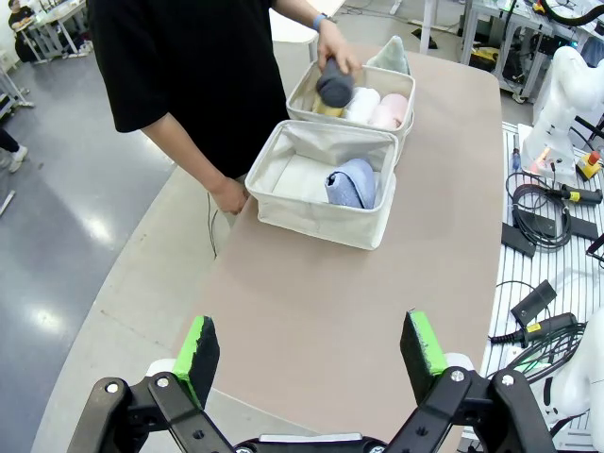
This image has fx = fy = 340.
How far is the spot at (48, 362) from me, looking through this camera, in m? Tell me briefly.

The spot at (48, 362) sits about 1.50 meters away.

From the spot at (170, 341), how far is the spot at (419, 132), in m? Tell me briefly.

I get 1.42 meters.

how far the spot at (68, 120) from the spot at (86, 215)
Give it in m. Tell me briefly.

Estimated: 1.39 meters.

camera to the spot at (102, 243) distance pls
Give it in m. Tell me briefly.

Estimated at 1.86 meters.

